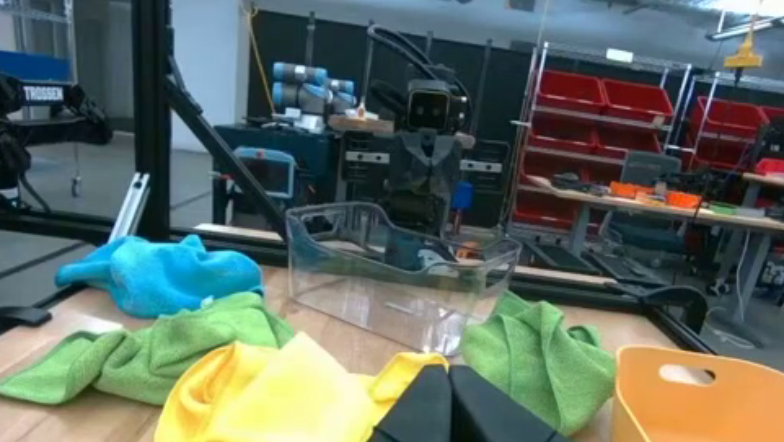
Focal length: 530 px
How far is the yellow towel located at (269,419) displaced vertically from the end effector's aim, in the end effector frame? [inches]
=> 5.6 down
